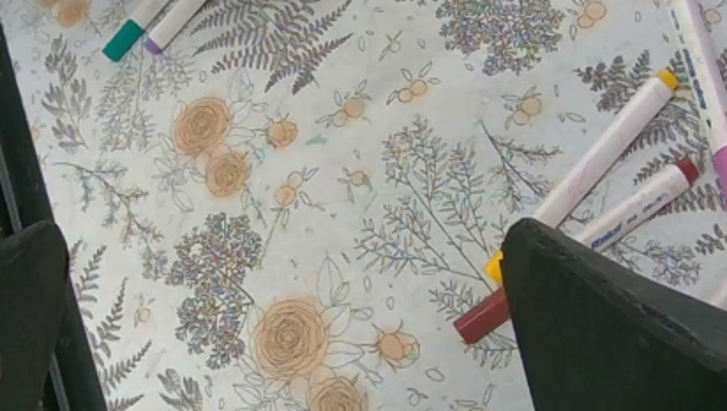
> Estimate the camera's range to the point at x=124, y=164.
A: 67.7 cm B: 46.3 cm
B
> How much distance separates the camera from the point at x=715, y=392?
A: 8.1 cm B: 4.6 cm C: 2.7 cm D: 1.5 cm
A
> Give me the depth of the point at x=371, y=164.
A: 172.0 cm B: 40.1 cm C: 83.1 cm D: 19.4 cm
B
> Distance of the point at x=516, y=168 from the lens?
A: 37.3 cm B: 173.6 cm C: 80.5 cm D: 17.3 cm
A
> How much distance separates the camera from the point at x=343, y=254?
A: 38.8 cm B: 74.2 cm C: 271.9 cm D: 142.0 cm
A
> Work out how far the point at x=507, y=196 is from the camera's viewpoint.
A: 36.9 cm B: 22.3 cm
A
